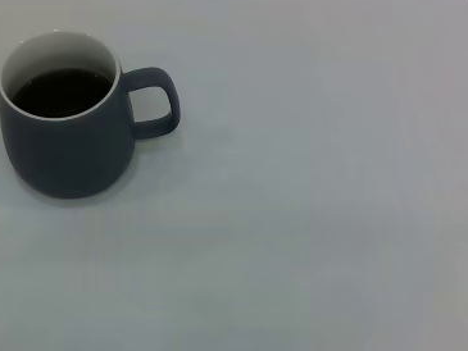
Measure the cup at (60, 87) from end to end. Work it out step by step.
Actual span: about 11.3 cm
Edge pixels: (22, 45), (129, 164)
Span in the image = sqrt((129 - 22)^2 + (164 - 45)^2) = 160 px
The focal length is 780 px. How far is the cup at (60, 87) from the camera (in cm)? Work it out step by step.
Distance from the camera = focal length * actual span / span in the image = 780 * 11.3 / 160 = 55.1 cm
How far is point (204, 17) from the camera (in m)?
0.662
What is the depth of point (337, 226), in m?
0.557
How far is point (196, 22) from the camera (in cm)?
65.9
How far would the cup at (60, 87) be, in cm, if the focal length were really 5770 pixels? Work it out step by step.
Distance from the camera = focal length * actual span / span in the image = 5770 * 11.3 / 160 = 407.5 cm
